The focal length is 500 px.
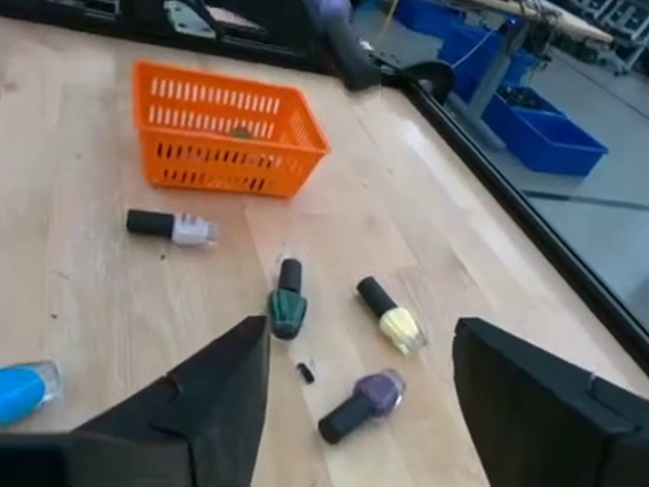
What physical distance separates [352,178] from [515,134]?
2.800 meters

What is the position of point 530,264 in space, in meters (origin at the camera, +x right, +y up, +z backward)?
(0.197, -0.020, -0.481)

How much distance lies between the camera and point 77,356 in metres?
0.256

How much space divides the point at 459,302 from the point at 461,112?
9.785ft

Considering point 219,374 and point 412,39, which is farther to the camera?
point 412,39

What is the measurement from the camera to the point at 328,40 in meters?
0.196

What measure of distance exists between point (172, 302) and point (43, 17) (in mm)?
417

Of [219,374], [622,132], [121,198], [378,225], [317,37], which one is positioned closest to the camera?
[219,374]

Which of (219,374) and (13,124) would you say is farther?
(13,124)

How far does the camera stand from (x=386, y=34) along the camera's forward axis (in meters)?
3.504

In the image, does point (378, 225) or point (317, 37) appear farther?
point (378, 225)

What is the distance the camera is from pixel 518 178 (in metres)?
2.786

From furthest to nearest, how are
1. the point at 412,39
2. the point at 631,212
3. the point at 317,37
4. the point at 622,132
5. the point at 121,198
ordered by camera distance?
the point at 622,132, the point at 412,39, the point at 631,212, the point at 121,198, the point at 317,37

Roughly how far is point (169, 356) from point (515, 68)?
343.8 centimetres

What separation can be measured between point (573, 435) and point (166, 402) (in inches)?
2.13

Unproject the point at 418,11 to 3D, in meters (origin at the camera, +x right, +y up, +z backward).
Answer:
(0.679, 1.677, -3.620)

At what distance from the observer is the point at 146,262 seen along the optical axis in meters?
0.321

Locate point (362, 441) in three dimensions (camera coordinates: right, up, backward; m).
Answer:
(0.021, -0.110, -0.274)

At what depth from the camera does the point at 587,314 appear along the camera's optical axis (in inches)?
17.52

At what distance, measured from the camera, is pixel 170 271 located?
32.2 cm

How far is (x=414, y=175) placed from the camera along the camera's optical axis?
54.1 cm

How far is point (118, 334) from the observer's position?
10.80 inches

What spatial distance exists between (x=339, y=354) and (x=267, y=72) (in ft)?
1.406
